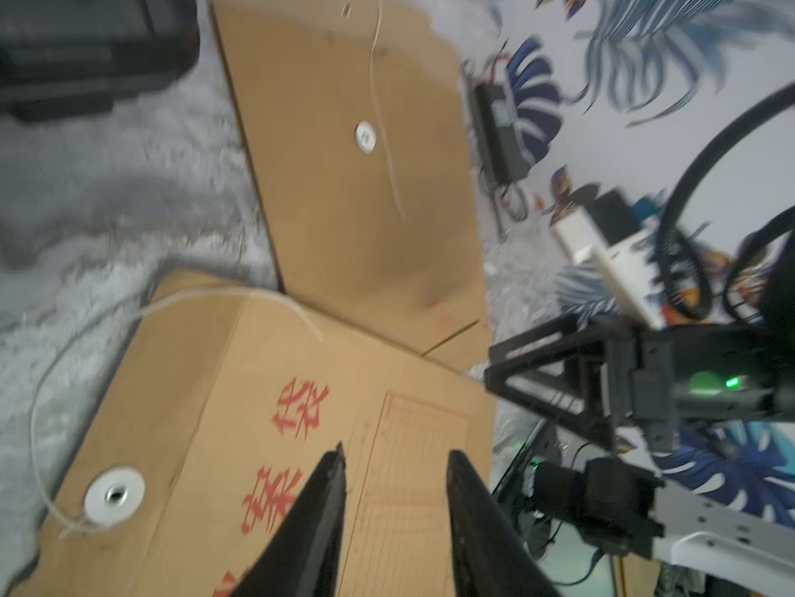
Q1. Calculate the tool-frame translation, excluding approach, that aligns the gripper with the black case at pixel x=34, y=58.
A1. left 128 millimeters, up 101 millimeters

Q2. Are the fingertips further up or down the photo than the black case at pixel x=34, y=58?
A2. down

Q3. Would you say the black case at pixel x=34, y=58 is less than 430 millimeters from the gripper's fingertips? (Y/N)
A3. Y

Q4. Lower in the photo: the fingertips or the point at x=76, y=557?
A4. the point at x=76, y=557

